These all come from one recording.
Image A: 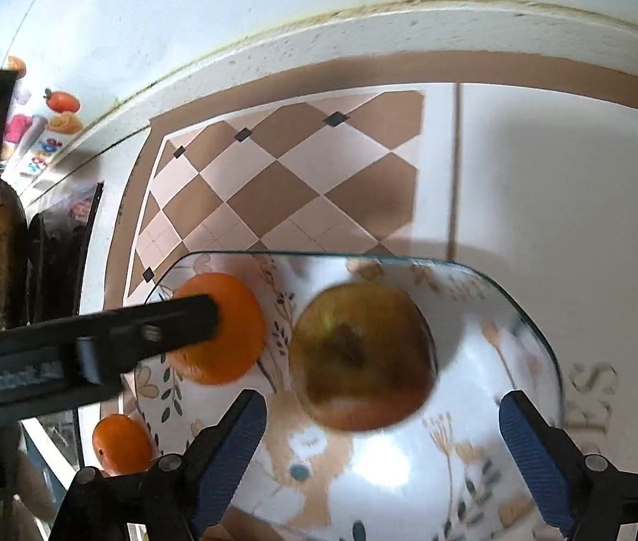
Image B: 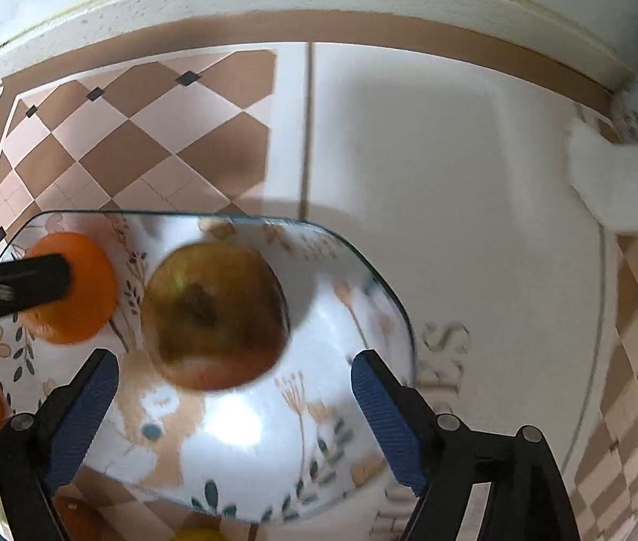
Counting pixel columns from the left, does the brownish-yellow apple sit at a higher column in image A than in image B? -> Yes
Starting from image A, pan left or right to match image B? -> Right
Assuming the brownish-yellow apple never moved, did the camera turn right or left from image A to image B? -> Right
